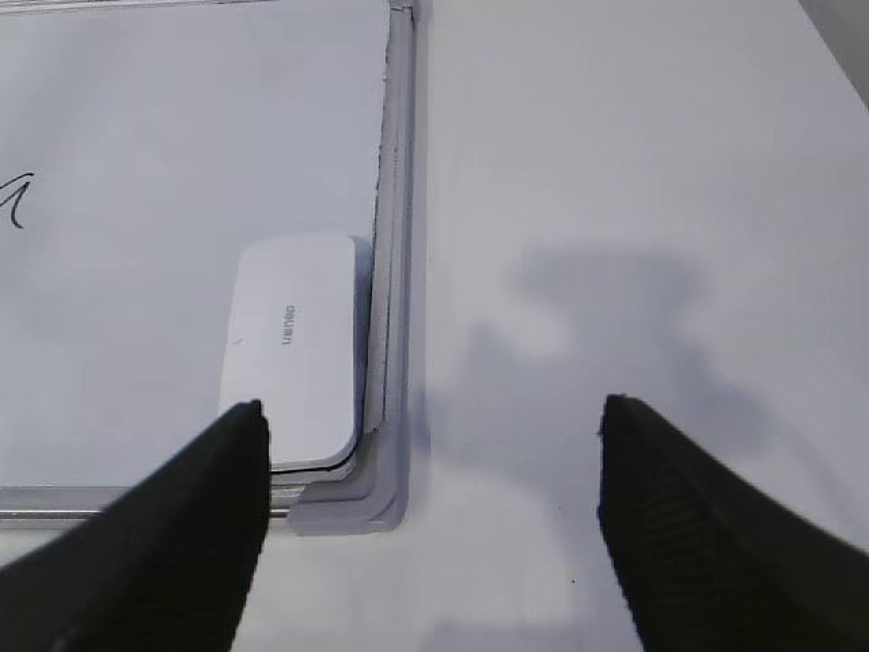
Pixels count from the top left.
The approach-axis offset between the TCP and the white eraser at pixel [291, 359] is 18.2 cm.
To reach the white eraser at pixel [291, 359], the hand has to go left.
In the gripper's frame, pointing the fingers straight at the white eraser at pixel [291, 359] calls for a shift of 6.4 cm left and 8.4 cm down.
